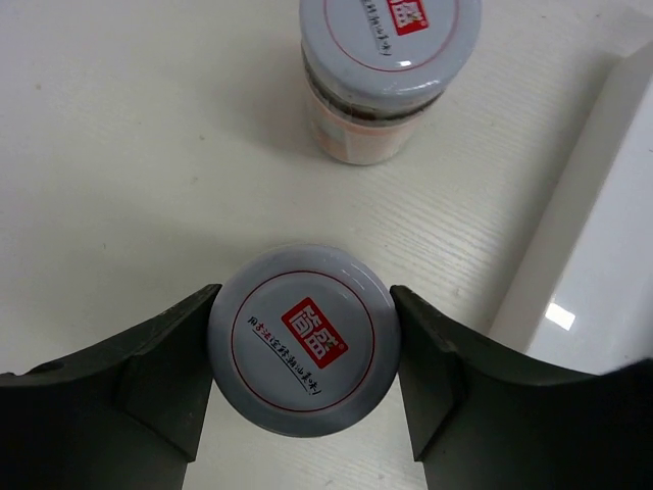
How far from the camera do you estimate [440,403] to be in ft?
0.291

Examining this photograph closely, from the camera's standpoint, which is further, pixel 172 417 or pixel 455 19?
pixel 455 19

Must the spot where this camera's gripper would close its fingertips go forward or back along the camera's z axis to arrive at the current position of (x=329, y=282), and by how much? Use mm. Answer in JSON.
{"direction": "back", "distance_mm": 30}

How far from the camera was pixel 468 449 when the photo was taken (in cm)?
7.3

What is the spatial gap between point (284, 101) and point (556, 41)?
16.2cm

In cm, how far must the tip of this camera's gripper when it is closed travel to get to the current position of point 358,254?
8.0

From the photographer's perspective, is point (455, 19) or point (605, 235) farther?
point (605, 235)

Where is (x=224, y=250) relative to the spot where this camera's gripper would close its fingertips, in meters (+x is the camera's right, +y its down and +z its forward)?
(-0.048, -0.017, 0.072)

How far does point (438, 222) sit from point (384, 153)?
0.052 metres

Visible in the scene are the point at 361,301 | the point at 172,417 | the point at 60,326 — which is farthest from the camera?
the point at 60,326

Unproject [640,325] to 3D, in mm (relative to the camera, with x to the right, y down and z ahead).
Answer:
(181, 42, 222)

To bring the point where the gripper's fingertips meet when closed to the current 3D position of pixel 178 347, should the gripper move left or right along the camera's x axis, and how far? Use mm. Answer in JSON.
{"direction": "left", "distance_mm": 31}

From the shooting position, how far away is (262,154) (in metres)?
0.224

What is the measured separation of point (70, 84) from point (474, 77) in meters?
0.231

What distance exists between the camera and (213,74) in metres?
0.225

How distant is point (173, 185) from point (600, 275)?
0.246 meters

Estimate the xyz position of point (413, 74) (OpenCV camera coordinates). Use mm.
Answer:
(32, -59, 132)

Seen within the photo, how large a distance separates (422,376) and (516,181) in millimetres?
165

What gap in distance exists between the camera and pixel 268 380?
117 mm

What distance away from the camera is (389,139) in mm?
179

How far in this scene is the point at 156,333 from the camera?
0.313 ft

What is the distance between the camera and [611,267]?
8.78 inches

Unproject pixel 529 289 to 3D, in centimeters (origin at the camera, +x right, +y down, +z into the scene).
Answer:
(10.7, 2.0, 20.1)

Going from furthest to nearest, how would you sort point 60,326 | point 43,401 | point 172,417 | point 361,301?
1. point 60,326
2. point 361,301
3. point 172,417
4. point 43,401

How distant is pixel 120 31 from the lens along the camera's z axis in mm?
226

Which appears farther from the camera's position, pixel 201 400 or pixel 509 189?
pixel 509 189
